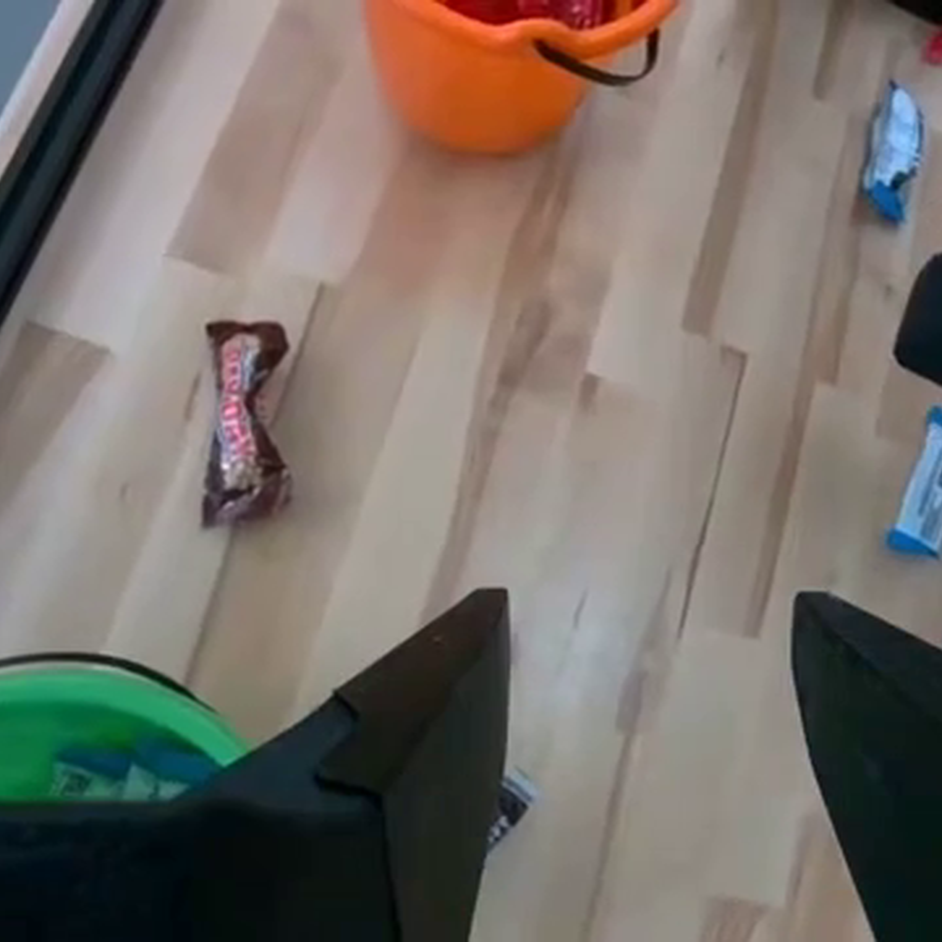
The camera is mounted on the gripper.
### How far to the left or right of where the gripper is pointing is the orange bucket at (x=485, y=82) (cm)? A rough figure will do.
Left 5 centimetres.

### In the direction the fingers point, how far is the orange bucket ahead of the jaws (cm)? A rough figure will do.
32 centimetres.

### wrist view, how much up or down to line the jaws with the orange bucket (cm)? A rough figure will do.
Up 9 centimetres.

